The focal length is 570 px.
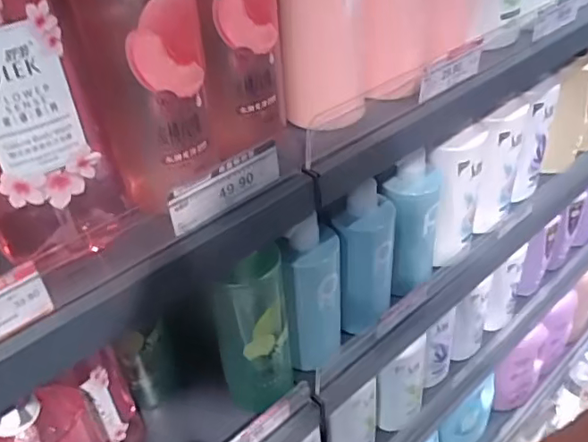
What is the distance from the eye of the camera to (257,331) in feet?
1.935

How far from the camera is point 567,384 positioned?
1.490m

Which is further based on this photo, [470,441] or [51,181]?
[470,441]

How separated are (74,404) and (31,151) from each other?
0.758 feet

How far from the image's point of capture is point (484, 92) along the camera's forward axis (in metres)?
0.635

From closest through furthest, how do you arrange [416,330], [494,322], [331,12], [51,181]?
[51,181] < [331,12] < [416,330] < [494,322]

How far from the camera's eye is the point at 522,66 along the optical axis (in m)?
0.654

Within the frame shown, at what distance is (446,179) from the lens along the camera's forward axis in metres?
0.751

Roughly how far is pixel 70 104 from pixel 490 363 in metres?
1.054

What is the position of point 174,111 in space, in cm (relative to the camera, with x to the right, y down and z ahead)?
(-8.1, -7.5, 39.0)

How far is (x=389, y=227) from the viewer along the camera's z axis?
0.668 metres

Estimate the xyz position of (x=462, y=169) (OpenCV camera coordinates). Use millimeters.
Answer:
(220, -67, 744)

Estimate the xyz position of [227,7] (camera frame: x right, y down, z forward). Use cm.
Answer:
(-4.8, -15.4, 41.3)

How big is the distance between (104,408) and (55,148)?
29.7 centimetres

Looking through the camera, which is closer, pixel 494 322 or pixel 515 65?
pixel 515 65

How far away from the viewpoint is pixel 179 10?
0.364m

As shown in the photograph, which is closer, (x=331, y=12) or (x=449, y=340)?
(x=331, y=12)

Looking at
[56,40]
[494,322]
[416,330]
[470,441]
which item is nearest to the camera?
[56,40]

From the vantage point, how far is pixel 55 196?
36.0cm

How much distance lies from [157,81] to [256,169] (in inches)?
4.07

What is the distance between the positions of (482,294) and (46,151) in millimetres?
853

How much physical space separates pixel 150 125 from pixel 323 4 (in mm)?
262

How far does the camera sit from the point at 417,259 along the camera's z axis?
0.760m
